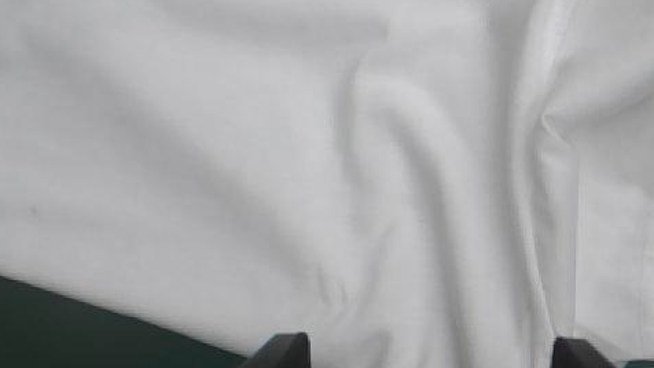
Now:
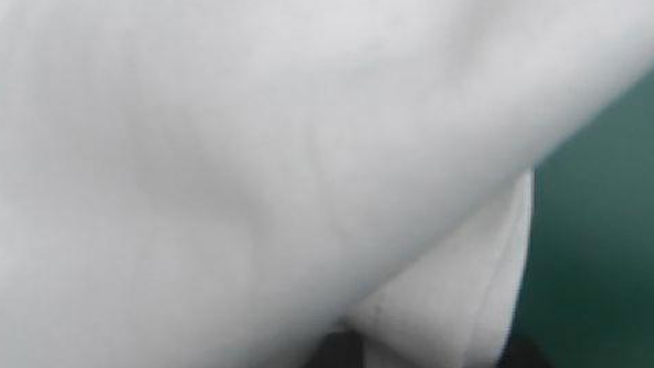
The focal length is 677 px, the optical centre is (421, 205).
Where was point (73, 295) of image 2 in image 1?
[554, 106]
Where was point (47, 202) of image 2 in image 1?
[548, 69]
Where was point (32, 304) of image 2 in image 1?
[537, 106]
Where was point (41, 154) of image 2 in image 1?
[549, 51]
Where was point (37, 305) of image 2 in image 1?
[539, 107]
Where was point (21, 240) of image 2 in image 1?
[536, 81]
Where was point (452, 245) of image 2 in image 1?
out of view
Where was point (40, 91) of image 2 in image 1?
[553, 27]
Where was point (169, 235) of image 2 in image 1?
[598, 87]
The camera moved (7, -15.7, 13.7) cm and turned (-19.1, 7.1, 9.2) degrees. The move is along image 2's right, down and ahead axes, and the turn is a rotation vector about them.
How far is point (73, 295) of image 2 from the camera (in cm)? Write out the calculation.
Same point in image 1: (554, 106)
Lens distortion: small
With the camera's turn undone = (554, 106) rotated by (19.1, -7.1, -9.2) degrees = (440, -158)
Shift in y = -158 - 295 = -453 px
Pixels from centre = -158 - 205 = -363 px
Depth = (focal length · move down - pixels from centre · move ahead) / shift = (677 · (-15.7) - (-363) · 13.7) / (-453) = (-10628.9 - (-4973.1)) / (-453) = -5655.8 / (-453) = 12.5 cm
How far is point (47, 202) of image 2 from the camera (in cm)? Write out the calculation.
Same point in image 1: (548, 69)
Lens distortion: small
With the camera's turn undone = (548, 69) rotated by (19.1, -7.1, -9.2) degrees = (428, -203)
Shift in y = -203 - 202 = -405 px
Pixels from centre = -203 - 205 = -408 px
Depth = (focal length · move down - pixels from centre · move ahead) / shift = (677 · (-15.7) - (-408) · 13.7) / (-405) = (-10628.9 - (-5589.6)) / (-405) = -5039.3 / (-405) = 12.4 cm
